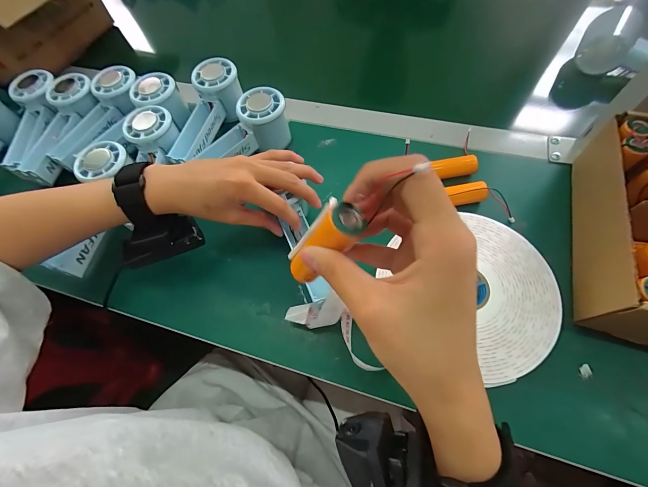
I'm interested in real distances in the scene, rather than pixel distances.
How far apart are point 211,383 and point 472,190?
16.05 inches

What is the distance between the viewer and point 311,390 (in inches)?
18.30

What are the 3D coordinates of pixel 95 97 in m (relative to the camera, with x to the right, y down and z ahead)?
(-0.295, -0.189, 0.387)

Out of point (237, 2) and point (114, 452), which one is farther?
point (237, 2)

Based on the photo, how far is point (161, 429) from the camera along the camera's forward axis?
0.688 ft

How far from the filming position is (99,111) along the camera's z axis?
395 mm

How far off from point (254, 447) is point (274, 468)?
2.3cm

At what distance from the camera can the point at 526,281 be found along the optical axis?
27.7 cm

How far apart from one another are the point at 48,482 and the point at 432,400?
0.639 feet

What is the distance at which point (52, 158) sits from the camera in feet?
1.198

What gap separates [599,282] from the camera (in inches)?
9.74

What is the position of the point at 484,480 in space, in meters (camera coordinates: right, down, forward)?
(0.076, 0.113, 0.142)

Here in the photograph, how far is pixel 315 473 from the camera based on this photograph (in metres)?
0.342

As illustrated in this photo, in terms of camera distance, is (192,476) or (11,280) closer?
(192,476)

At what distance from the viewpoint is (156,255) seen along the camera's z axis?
289 mm

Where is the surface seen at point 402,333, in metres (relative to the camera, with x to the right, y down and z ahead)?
(0.035, 0.040, 0.133)

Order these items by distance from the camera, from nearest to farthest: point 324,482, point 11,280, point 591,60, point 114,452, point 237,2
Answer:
point 114,452 < point 11,280 < point 324,482 < point 591,60 < point 237,2

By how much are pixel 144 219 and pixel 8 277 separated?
0.395 feet

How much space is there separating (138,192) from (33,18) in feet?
1.469

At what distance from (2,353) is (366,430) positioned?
28.7 cm

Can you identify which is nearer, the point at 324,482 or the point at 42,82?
the point at 324,482

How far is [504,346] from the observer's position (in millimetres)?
255

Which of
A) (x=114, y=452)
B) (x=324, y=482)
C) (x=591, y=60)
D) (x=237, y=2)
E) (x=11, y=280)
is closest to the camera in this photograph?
(x=114, y=452)
